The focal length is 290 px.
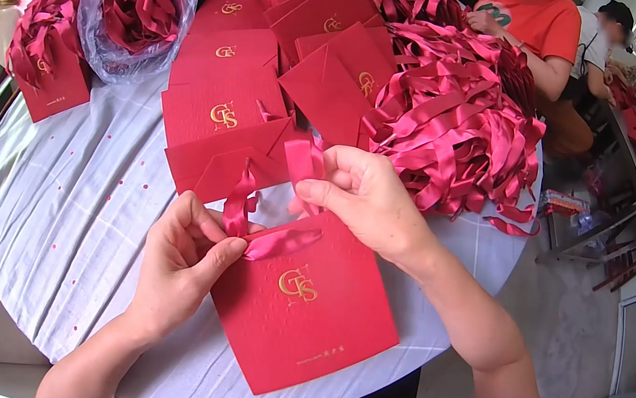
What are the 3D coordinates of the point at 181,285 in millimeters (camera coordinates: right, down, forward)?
(-93, 61, 174)

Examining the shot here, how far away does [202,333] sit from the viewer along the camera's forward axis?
0.794 ft

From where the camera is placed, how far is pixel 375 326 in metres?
0.232

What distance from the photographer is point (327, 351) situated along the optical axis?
0.729 ft

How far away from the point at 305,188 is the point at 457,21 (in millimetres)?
458

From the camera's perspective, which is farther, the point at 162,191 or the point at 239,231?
the point at 162,191

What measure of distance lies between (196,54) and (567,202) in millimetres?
1804

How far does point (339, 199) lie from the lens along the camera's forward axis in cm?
21.5

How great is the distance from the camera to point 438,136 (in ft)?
0.930

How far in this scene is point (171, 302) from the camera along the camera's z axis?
6.65 inches

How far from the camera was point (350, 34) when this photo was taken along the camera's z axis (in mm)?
307

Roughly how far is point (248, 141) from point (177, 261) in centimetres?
15.3

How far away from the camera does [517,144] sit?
0.844 feet

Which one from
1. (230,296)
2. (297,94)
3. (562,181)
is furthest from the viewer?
(562,181)

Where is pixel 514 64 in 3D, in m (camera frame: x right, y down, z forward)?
(0.346, -0.227, 0.375)

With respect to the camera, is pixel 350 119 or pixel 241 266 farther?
pixel 350 119

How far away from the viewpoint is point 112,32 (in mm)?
303

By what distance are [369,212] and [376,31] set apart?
0.269 m

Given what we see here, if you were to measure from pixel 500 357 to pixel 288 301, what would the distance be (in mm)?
227

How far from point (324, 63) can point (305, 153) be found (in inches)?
5.04

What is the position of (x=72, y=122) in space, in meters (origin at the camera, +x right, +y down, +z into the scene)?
(-0.378, -0.104, 0.307)

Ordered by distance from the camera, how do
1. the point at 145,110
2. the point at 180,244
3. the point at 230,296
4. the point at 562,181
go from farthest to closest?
the point at 562,181
the point at 145,110
the point at 230,296
the point at 180,244

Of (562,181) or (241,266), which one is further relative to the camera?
(562,181)
